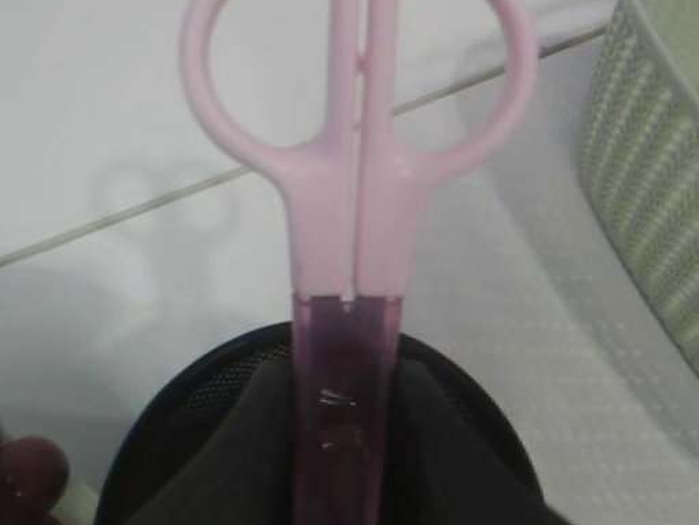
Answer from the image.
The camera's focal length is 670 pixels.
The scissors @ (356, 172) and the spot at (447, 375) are 55 millimetres apart.
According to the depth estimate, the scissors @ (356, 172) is 101 millimetres from the camera.
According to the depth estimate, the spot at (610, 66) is 225 millimetres from the camera.
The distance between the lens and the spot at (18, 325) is 245 millimetres.
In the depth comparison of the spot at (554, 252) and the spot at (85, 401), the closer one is the spot at (85, 401).
